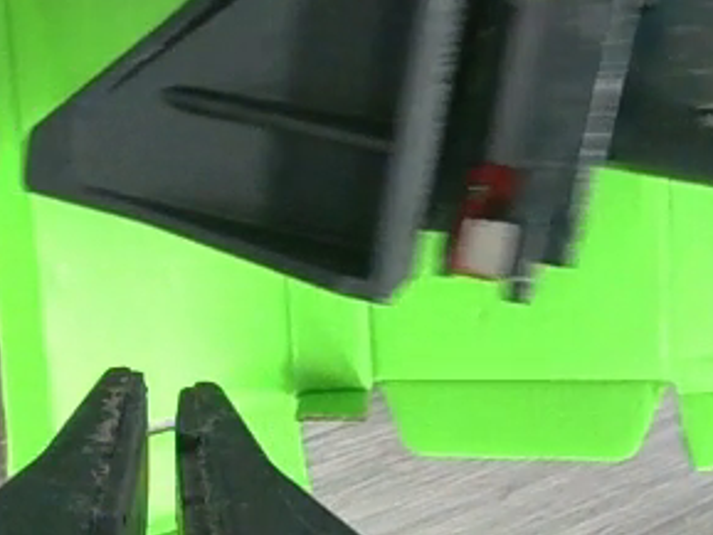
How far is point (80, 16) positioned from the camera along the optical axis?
0.864 ft

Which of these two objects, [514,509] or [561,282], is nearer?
[561,282]

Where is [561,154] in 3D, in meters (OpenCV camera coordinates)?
(0.029, -0.017, 0.164)

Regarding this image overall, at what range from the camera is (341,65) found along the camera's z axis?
17.7 cm

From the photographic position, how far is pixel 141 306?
0.282 meters

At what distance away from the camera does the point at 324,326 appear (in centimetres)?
31.1

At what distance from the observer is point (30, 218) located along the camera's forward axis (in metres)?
0.260

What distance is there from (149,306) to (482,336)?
0.307ft

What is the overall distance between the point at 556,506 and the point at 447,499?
0.170 feet

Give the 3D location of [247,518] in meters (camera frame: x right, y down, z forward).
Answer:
(-0.009, 0.022, 0.091)

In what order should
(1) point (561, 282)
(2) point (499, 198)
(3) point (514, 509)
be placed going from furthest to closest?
1. (3) point (514, 509)
2. (1) point (561, 282)
3. (2) point (499, 198)

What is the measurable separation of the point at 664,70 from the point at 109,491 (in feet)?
0.365

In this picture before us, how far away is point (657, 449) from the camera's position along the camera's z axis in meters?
0.422

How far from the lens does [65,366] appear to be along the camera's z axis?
270mm

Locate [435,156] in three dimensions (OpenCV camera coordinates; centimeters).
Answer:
(1.2, -1.8, 17.8)

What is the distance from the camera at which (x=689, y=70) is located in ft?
0.549

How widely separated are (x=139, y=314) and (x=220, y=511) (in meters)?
0.195

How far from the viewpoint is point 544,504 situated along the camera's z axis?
1.272 ft

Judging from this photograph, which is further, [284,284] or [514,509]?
[514,509]

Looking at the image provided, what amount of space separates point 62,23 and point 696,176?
0.516 ft

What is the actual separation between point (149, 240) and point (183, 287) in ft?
0.055

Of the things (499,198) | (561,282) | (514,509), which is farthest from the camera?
(514,509)

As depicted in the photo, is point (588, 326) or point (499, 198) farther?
point (588, 326)
